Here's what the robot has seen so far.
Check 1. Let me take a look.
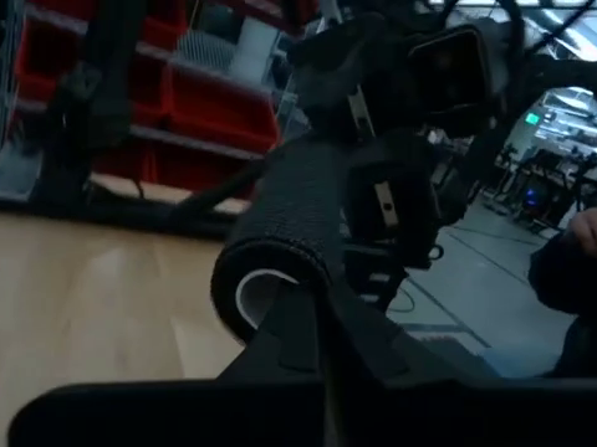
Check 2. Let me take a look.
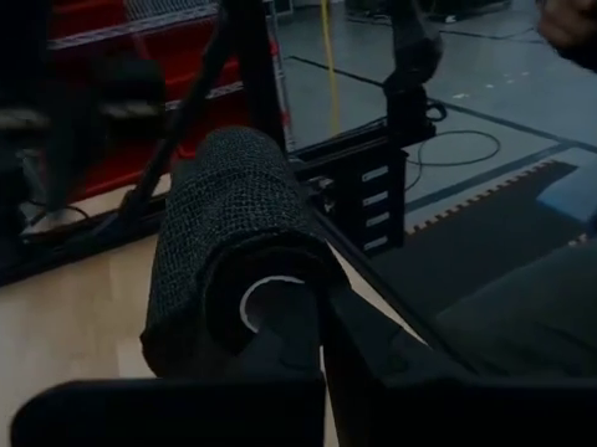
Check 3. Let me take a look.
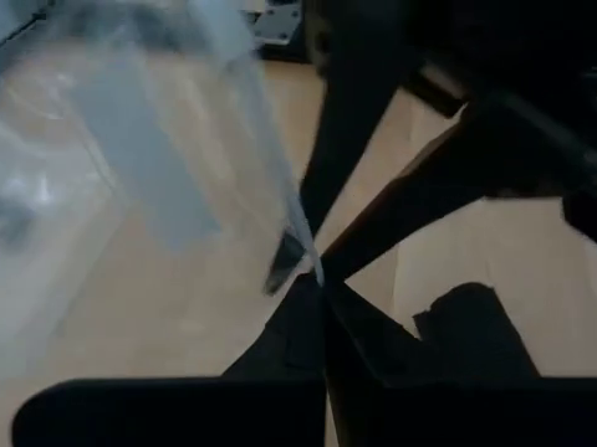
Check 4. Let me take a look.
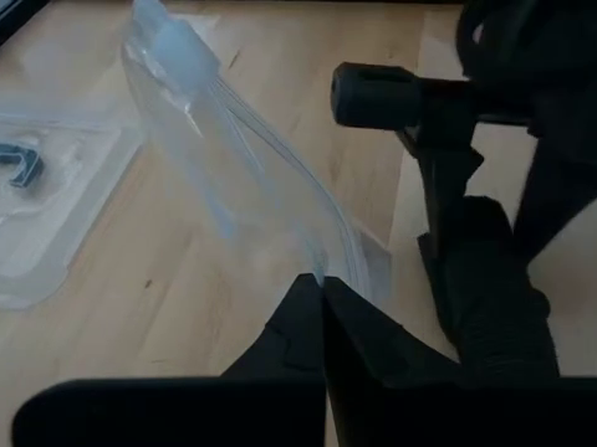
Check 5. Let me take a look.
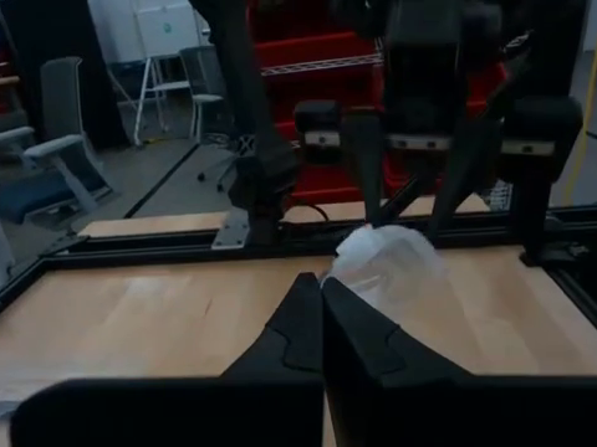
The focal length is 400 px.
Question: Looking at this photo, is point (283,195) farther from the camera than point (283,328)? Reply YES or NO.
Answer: YES

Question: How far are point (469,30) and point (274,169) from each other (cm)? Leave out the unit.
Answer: 32

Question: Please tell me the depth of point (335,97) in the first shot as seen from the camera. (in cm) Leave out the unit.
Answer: 23

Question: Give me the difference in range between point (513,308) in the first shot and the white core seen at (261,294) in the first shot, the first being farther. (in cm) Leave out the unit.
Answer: 313

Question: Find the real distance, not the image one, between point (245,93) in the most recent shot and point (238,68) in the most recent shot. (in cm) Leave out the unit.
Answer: 3

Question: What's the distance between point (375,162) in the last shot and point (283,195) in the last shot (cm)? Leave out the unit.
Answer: 31

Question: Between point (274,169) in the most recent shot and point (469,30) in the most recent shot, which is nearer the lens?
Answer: point (469,30) in the most recent shot

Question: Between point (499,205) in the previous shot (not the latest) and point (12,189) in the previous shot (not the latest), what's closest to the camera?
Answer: point (499,205) in the previous shot (not the latest)

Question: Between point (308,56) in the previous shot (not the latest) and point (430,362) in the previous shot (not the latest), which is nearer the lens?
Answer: point (430,362) in the previous shot (not the latest)

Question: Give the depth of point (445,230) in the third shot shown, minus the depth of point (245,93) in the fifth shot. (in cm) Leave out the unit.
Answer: -20

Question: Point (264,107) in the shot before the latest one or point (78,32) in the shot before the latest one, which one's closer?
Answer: point (264,107) in the shot before the latest one

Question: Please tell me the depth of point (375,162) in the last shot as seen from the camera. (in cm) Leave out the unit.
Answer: 27

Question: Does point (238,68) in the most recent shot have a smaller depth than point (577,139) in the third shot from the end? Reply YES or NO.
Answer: NO

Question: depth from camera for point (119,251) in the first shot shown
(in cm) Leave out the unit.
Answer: 47

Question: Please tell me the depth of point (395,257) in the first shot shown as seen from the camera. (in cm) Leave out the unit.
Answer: 75

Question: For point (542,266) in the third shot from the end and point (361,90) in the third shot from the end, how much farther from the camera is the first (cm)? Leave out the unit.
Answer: 18

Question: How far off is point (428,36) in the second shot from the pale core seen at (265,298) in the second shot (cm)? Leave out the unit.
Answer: 57

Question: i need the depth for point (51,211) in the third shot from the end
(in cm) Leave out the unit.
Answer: 32

